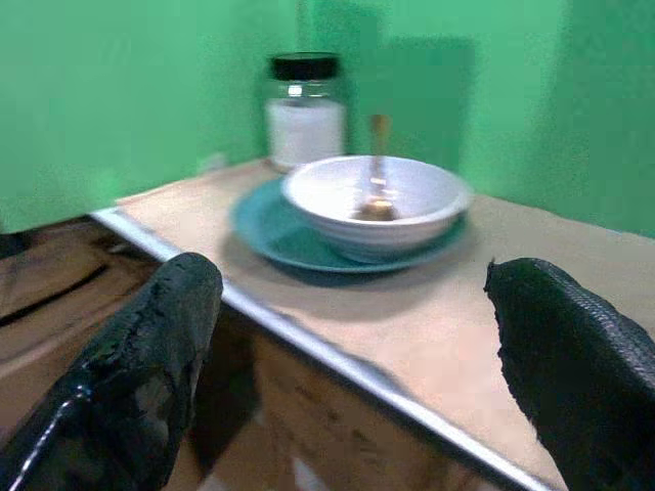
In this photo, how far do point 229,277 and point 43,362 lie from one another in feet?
1.192

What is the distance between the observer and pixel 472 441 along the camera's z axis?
0.719ft

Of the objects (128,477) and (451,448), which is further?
(451,448)

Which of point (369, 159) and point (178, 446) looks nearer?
point (178, 446)

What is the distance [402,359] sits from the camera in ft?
0.877

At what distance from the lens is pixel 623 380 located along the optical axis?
0.061m

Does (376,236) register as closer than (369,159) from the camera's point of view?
Yes

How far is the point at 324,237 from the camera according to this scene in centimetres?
32.8

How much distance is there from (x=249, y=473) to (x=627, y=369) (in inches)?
36.70

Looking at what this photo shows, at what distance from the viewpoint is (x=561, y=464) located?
74 millimetres

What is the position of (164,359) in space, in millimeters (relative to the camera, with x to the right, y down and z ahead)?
(-27, 19, 68)

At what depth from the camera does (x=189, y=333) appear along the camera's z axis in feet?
0.258

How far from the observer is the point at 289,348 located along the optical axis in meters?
0.285

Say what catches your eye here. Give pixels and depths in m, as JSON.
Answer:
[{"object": "bowl", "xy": [374, 205], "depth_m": 0.398}]

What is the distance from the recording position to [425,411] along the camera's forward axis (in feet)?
0.772

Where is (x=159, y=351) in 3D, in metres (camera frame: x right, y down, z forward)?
(-0.027, 0.018, 0.067)

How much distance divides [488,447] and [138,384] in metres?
0.209

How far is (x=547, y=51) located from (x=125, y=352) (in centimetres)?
47.6
